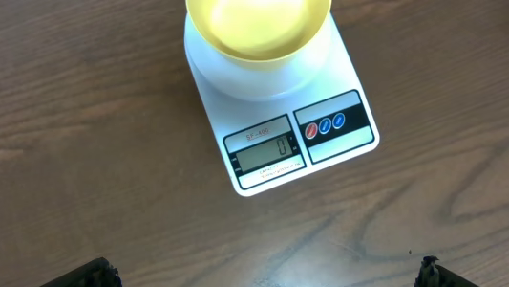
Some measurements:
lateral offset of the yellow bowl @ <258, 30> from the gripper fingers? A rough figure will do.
Left 1 cm
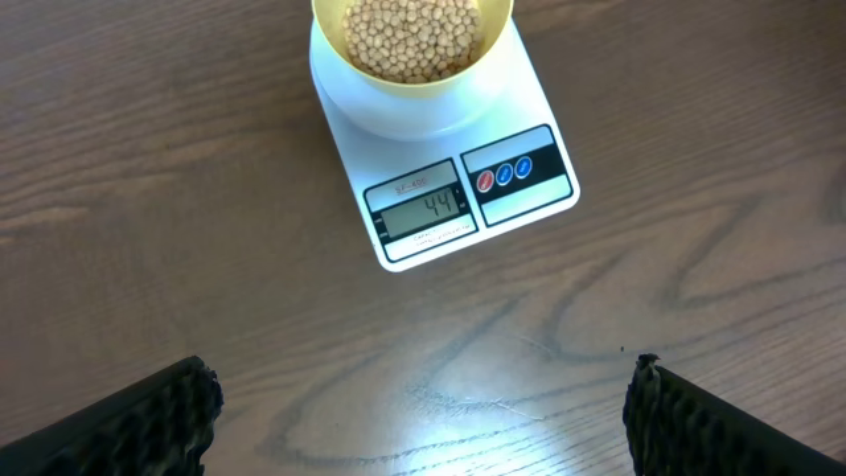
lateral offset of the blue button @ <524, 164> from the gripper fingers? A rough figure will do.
Right 7 cm
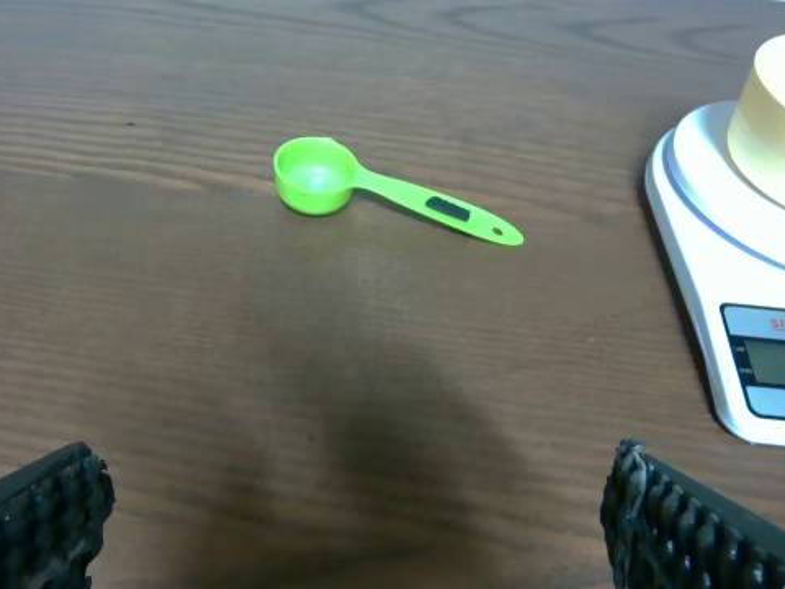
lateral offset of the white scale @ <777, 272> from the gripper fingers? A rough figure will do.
Right 20 cm
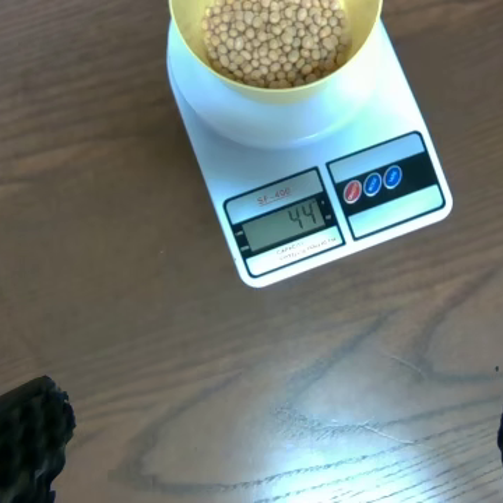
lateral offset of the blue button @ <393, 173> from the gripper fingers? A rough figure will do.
Right 7 cm
